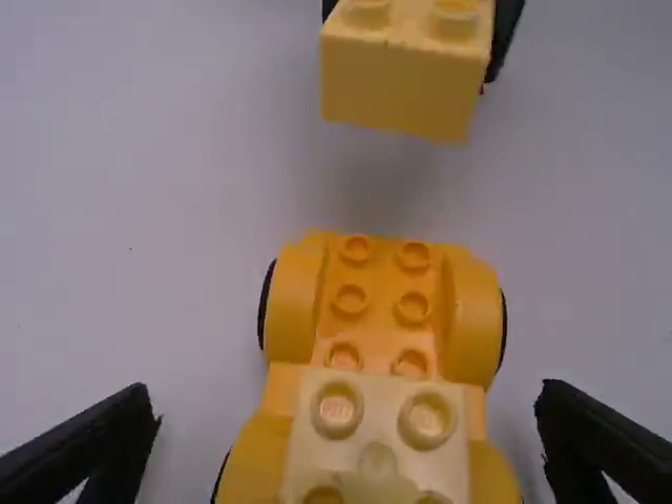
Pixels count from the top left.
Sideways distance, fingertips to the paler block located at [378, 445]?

For the paler block located at [378, 445]: 0.6 cm right.

